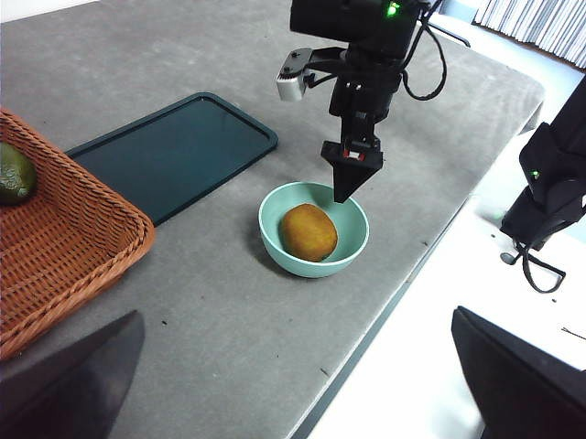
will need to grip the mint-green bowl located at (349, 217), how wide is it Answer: Looks like 11.6 centimeters.
